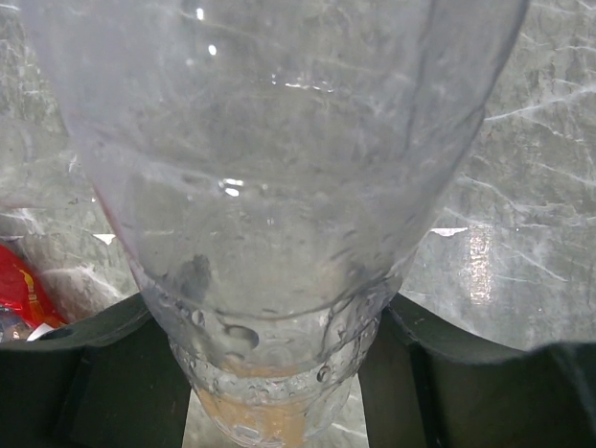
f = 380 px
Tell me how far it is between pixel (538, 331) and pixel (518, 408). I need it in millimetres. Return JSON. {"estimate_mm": 294}
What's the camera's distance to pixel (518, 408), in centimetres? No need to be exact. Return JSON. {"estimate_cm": 4}
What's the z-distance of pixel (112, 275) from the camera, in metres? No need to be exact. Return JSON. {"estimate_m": 0.35}
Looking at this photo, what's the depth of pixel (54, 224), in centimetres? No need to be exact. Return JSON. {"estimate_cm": 36}
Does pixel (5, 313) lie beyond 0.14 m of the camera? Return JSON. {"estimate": true}
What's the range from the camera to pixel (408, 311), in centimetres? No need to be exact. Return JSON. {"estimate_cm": 10}
